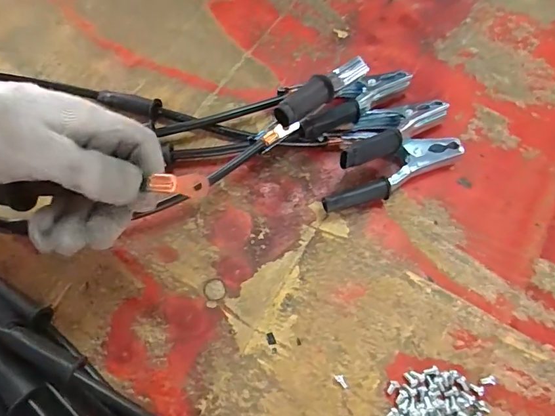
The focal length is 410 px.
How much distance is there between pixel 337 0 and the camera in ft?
1.63

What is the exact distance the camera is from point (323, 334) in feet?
1.10

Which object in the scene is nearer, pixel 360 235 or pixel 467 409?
pixel 467 409

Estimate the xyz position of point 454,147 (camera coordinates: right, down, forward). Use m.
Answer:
(0.170, -0.058, 0.395)

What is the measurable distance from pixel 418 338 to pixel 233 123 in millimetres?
262

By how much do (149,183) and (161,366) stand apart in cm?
15.7

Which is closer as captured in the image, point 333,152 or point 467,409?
point 467,409

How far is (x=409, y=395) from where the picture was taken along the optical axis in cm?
31.7

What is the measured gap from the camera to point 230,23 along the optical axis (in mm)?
467

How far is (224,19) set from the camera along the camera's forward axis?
0.47 meters

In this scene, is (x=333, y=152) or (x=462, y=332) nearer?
(x=462, y=332)

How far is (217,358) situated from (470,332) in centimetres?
21.2

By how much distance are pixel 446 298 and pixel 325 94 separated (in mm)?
204

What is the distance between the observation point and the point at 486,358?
337 mm

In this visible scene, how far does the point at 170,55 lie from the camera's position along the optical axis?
441 mm

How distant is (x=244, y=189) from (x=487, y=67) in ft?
1.04

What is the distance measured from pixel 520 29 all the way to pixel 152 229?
48.7 centimetres

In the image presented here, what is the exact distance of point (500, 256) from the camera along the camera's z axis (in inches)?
14.71

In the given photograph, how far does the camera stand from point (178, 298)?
1.116 ft

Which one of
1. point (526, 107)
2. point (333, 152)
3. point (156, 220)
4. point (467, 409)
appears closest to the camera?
point (467, 409)

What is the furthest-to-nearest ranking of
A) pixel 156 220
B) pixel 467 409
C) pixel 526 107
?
pixel 526 107
pixel 156 220
pixel 467 409

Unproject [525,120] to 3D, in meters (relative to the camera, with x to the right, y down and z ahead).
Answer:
(0.266, -0.094, 0.442)

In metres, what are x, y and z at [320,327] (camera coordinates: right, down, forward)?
(0.035, 0.099, 0.338)
